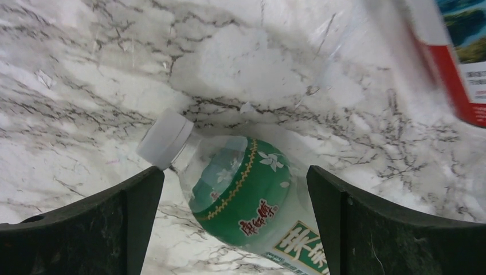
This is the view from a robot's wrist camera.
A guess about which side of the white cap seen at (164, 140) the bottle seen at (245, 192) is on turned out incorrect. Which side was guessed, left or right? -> left
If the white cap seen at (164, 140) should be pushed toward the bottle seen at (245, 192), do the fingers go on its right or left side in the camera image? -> left
